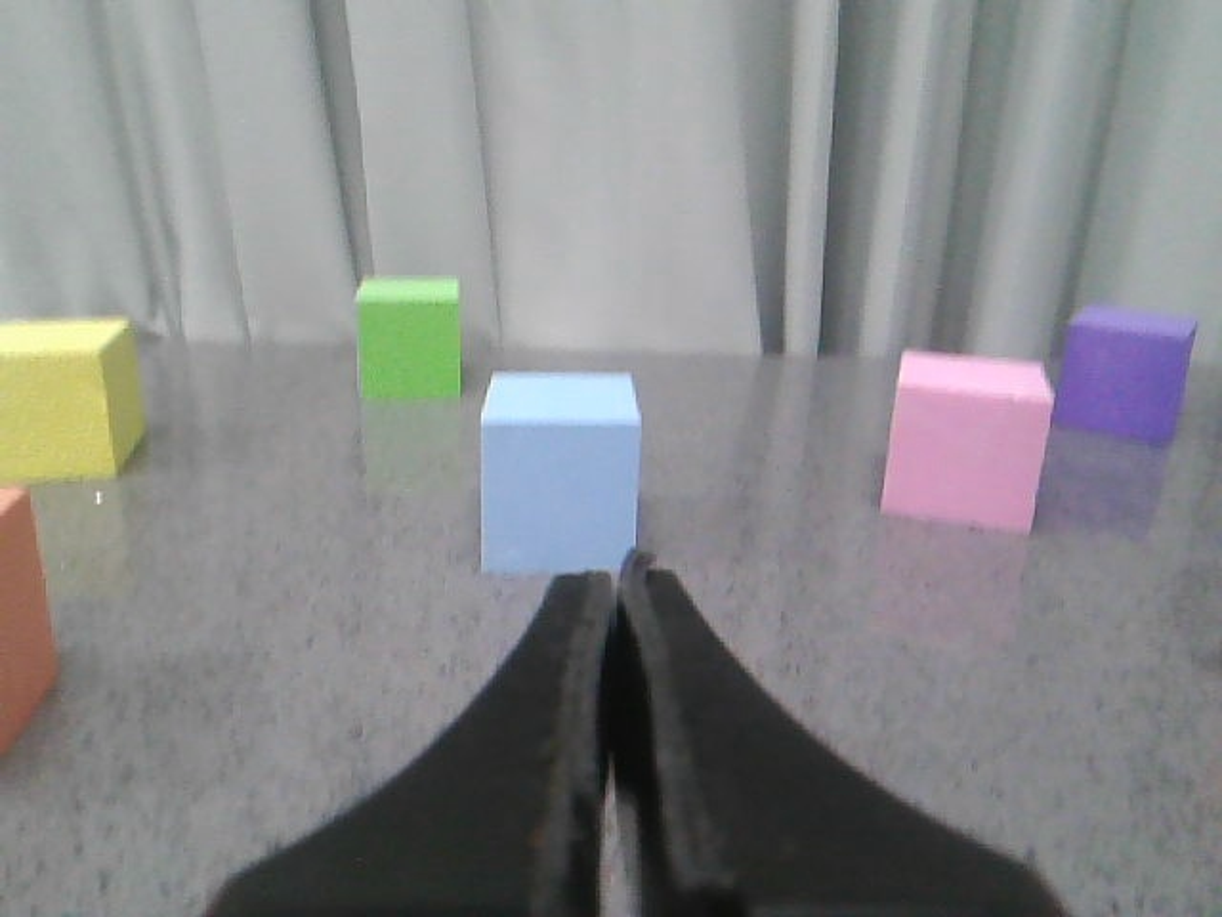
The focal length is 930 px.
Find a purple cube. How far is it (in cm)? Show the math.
Position in the image: (1127, 358)
Edges: (1113, 431), (1135, 311)
Span in the image = √((1135 - 1113)² + (431 - 311)²) = 122 px
Physical span ≈ 7.2 cm
Distance = focal length × physical span / span in the image = 930 × 7.2 / 122 = 54.9 cm
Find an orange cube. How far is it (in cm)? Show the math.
Position in the image: (27, 644)
Edges: (28, 499), (28, 723)
Span in the image = 723 - 499 = 224 px
Physical span ≈ 6.5 cm
Distance = focal length × physical span / span in the image = 930 × 6.5 / 224 = 27.0 cm
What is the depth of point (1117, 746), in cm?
27.4
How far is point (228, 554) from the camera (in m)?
0.375
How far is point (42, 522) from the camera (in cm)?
40.1
